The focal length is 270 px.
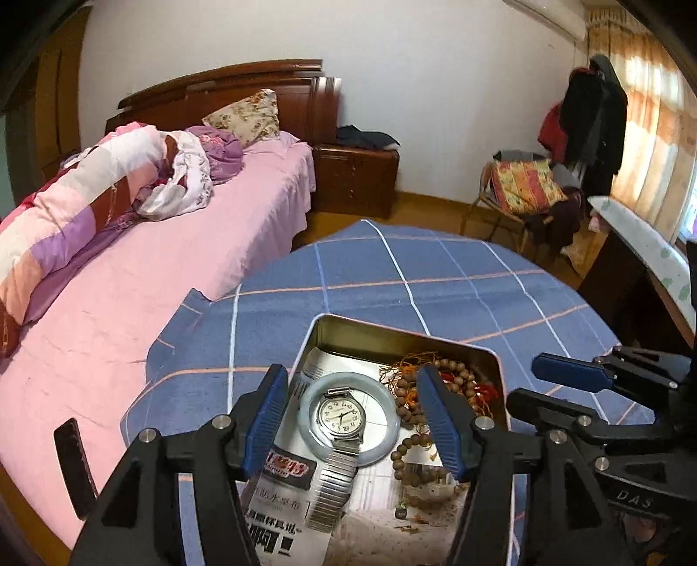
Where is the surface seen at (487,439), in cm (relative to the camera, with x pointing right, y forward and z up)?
(4.1, 6.5, -4.1)

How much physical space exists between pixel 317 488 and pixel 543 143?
2.29 m

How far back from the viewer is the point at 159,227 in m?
0.64

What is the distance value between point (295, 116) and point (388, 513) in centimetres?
185.7

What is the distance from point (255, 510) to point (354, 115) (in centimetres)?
209.0

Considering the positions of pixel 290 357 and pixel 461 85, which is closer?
pixel 290 357

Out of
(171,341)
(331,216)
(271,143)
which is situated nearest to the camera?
(171,341)

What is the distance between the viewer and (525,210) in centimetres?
114.3

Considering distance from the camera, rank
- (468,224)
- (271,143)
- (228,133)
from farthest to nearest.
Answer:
(468,224)
(271,143)
(228,133)

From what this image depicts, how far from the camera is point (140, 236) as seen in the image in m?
0.59

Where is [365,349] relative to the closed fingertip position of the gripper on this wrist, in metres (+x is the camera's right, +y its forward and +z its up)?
(0.012, 0.088, -0.005)

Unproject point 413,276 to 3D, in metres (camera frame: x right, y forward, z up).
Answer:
(0.074, 0.313, 0.029)

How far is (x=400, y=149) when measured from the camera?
70.32 inches

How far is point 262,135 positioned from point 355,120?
740 millimetres

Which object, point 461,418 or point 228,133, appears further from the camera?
point 228,133

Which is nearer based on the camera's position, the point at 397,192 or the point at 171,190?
the point at 171,190

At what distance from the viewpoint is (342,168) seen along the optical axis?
152.3 cm

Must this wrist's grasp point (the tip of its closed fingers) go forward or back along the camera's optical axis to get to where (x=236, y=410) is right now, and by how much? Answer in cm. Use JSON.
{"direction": "back", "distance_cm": 4.9}

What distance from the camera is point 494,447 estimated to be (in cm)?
6.1

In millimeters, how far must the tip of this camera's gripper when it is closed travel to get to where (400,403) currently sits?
67

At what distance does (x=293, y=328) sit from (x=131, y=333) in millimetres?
373

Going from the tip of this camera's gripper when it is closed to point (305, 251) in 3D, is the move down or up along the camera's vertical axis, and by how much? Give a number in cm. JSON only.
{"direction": "up", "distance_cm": 9.6}

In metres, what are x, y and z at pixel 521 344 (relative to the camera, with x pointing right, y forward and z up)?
(0.193, 0.258, -0.049)

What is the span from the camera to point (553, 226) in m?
1.01

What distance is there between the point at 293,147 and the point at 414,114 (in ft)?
3.12

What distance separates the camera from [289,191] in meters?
1.01

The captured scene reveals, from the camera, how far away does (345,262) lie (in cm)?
31.4
